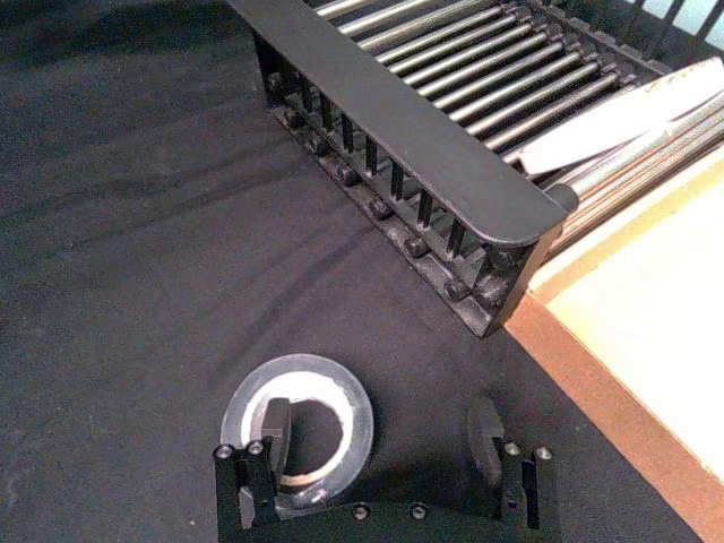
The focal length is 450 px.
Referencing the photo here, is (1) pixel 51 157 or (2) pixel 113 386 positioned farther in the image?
(1) pixel 51 157

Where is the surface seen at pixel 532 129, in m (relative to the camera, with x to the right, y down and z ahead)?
(0.107, -0.095, 0.282)

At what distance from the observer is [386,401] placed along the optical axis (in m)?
0.201

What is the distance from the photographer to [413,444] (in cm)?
19.1

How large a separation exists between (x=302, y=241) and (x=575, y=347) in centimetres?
14.8

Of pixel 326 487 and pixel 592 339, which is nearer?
pixel 326 487

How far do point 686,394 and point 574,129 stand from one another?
0.432ft

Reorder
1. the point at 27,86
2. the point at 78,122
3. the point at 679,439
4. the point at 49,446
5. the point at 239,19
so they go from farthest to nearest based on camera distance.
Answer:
the point at 239,19
the point at 27,86
the point at 78,122
the point at 49,446
the point at 679,439

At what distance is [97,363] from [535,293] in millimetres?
207

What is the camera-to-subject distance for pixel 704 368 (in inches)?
7.99

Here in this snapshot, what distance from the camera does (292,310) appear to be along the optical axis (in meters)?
0.227

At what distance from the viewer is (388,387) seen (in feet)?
0.671

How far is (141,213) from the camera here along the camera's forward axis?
26.6 cm

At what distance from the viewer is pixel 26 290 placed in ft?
0.784

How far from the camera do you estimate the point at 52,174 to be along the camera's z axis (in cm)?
28.6

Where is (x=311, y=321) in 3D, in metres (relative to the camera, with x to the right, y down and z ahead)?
(-0.027, 0.022, 0.223)

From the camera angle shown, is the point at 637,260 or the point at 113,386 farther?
the point at 637,260

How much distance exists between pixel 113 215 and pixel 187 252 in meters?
0.059

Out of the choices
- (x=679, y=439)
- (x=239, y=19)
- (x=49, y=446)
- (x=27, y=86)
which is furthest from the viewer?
(x=239, y=19)

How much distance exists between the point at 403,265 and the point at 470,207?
9.6 cm

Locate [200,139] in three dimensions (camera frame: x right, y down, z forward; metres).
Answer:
(-0.111, -0.094, 0.299)

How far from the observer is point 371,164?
242mm

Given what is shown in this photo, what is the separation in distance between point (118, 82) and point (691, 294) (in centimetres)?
40.5
